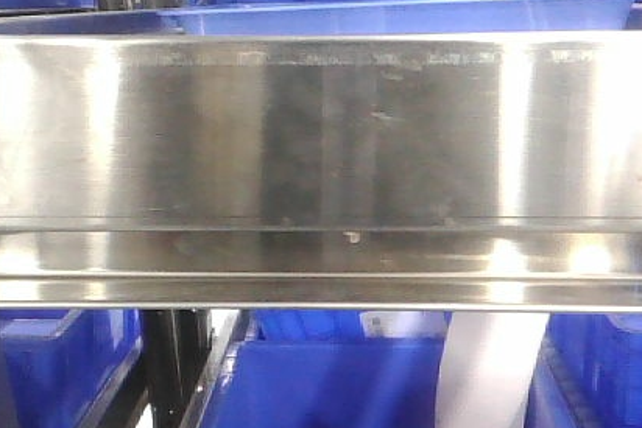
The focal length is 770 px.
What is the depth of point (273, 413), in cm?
90.7
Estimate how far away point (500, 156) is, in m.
0.26
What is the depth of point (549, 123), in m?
0.26
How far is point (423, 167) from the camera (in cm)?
26.7
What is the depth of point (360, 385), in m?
0.89
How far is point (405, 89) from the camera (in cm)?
26.1
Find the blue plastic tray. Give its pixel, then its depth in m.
(586, 11), 0.495 m
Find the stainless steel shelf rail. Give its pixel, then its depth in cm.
(592, 171), 26.5 cm
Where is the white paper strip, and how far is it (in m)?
(490, 360), 0.841 m
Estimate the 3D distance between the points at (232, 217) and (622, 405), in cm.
84.7
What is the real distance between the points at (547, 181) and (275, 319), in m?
0.69
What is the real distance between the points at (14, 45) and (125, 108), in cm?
4.3
